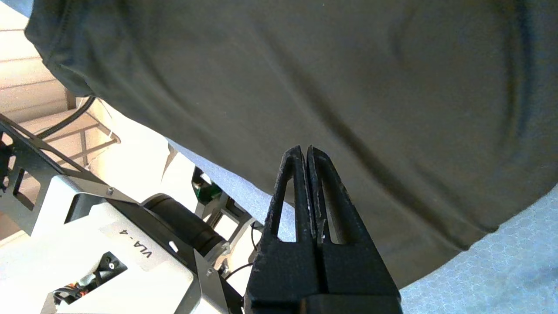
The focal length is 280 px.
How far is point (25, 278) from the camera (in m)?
0.315
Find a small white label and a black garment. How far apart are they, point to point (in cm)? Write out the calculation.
Small white label: pixel (120, 231), depth ≈ 43.0 cm
Black garment: pixel (409, 84), depth ≈ 14.0 cm
Offset across the image ≈ 34.4 cm
Depth offset = 43.0 − 14.0 = 29.0 cm
Total distance = √(offset across the image² + depth offset²) = √(34.4² + 29.0²) = 45.0 cm
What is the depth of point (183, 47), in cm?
19.5
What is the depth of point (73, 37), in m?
0.223
